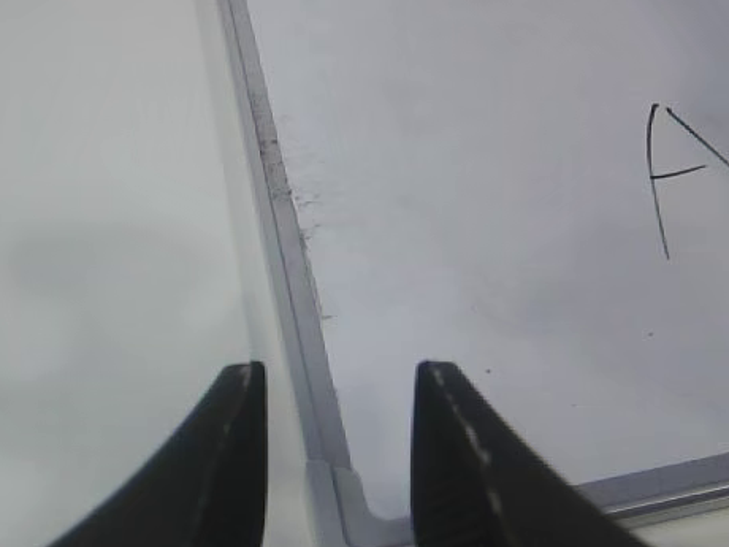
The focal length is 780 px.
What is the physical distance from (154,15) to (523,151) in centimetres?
25.3

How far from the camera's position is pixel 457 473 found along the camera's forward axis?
0.297 ft

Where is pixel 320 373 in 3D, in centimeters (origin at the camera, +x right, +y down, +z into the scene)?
(-1.9, 4.4, 34.6)

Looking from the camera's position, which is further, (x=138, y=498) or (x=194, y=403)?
(x=194, y=403)

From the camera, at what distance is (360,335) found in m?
0.357

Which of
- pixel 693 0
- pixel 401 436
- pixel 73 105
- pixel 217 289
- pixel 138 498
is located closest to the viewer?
pixel 138 498

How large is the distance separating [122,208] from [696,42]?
0.351m

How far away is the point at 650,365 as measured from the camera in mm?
351

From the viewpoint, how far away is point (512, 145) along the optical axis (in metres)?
0.425

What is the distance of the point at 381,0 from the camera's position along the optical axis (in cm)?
49.7

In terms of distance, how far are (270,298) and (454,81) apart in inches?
7.02

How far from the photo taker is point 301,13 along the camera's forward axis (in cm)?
48.9

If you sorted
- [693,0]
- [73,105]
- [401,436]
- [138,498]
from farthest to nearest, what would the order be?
1. [693,0]
2. [73,105]
3. [401,436]
4. [138,498]

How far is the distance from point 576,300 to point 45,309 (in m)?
0.249

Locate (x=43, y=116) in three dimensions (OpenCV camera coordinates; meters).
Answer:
(-0.185, -0.090, 0.437)

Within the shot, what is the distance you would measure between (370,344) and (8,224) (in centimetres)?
19.7

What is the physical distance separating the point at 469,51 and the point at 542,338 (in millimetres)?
199

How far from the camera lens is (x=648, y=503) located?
0.316 metres

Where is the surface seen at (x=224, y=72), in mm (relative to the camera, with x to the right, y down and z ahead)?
(-85, -122, 460)

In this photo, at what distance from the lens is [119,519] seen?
0.077 meters

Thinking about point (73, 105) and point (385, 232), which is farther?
point (73, 105)

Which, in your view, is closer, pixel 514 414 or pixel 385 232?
pixel 514 414

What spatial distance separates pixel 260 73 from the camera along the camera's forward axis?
45.6 cm
